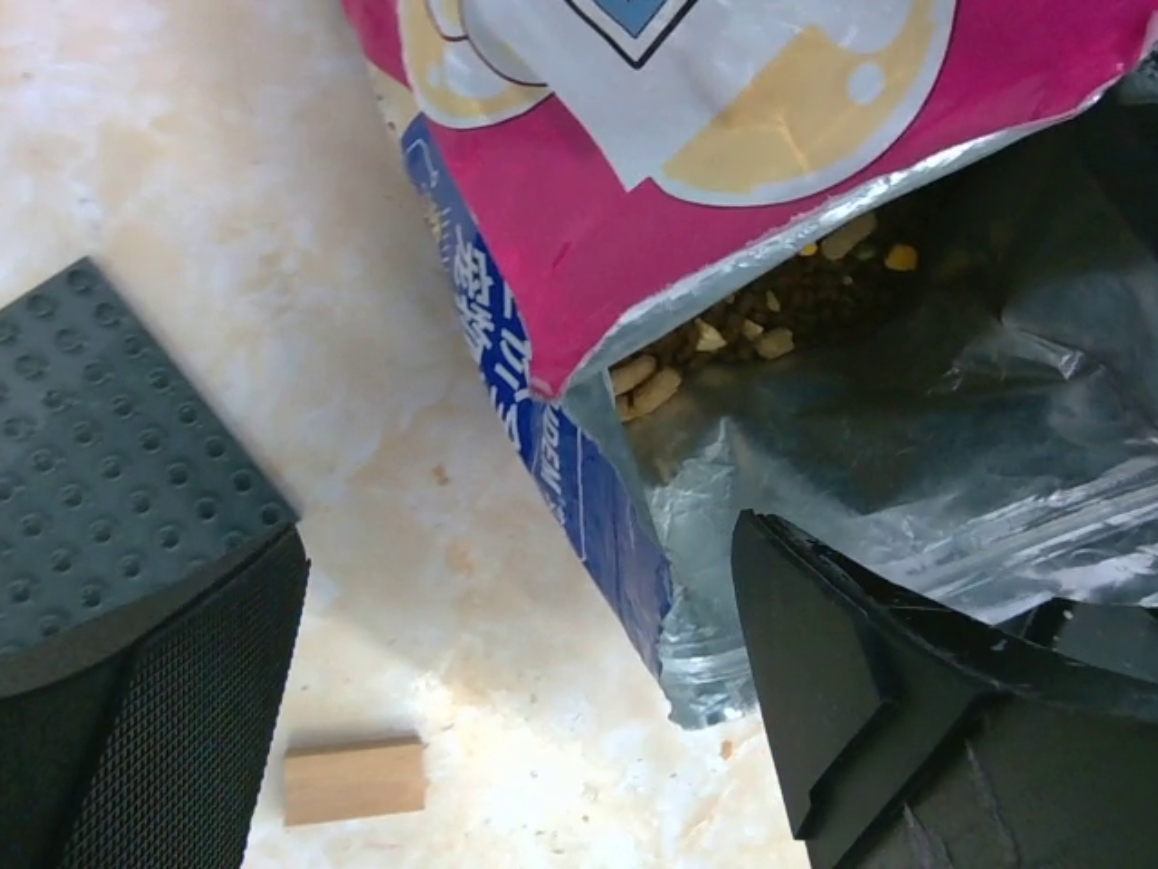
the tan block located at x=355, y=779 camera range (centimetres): 28.3
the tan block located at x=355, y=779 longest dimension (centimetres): 5.0
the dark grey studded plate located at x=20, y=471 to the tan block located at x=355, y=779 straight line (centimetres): 16.2
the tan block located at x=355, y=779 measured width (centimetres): 2.6
